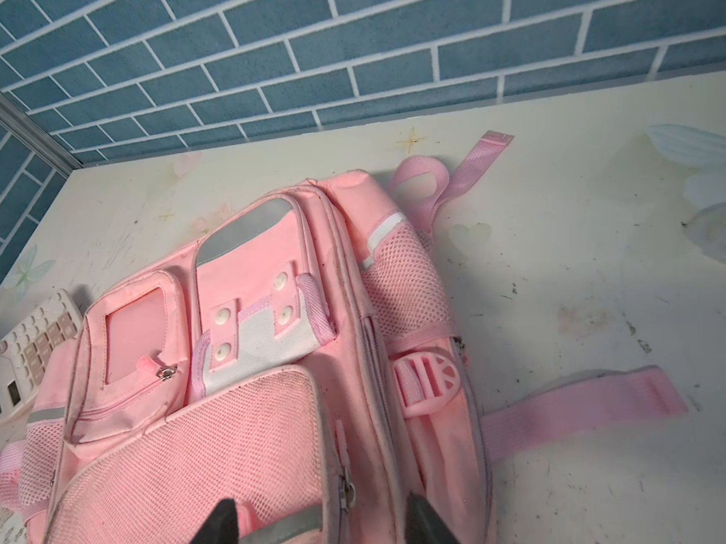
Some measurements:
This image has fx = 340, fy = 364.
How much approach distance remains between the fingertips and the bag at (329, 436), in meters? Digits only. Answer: 0.064
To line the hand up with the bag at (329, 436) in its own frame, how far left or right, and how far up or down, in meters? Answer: 0.008 to the right, 0.036 down
